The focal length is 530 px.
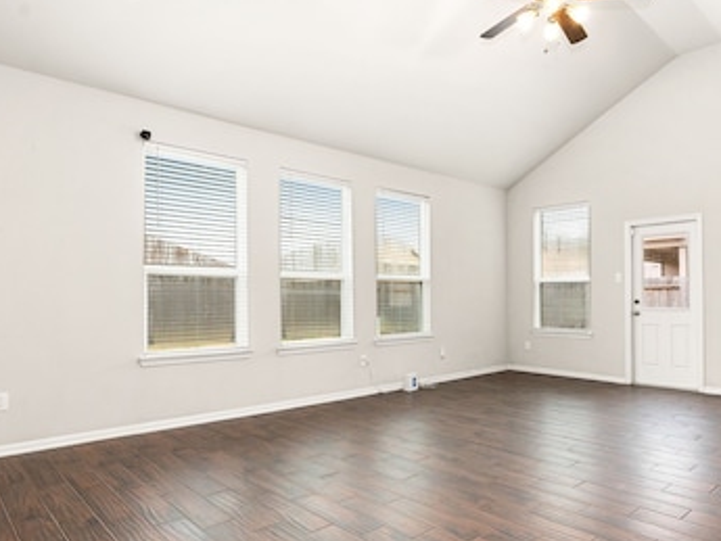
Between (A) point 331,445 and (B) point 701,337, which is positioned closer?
(A) point 331,445

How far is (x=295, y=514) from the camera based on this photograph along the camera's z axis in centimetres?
269

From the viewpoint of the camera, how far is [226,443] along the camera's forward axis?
13.5ft

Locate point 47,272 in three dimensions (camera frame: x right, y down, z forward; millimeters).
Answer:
(-2196, 37, 4207)

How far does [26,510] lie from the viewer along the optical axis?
117 inches

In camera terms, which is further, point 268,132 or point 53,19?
point 268,132

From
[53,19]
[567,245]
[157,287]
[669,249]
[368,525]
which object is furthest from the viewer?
[567,245]

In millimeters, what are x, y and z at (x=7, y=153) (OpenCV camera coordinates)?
(-2388, -792, 4152)

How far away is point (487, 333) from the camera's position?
731cm

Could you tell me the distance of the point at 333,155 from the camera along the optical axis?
5845 millimetres

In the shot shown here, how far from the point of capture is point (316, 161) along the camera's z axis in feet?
18.7

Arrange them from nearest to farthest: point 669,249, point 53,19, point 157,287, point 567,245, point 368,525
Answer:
point 368,525 → point 53,19 → point 157,287 → point 669,249 → point 567,245

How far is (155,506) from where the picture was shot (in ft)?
9.57

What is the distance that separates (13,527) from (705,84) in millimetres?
6997

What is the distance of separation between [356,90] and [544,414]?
137 inches

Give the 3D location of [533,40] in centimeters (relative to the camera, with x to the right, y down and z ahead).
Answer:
(169, -218, 494)

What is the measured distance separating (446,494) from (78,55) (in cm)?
391

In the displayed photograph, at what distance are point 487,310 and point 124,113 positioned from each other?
16.2ft

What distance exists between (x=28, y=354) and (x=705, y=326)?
6317 mm

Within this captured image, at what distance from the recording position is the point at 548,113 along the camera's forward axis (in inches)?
241

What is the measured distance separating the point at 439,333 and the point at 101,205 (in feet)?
13.1

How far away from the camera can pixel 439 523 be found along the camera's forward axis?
2.47 meters
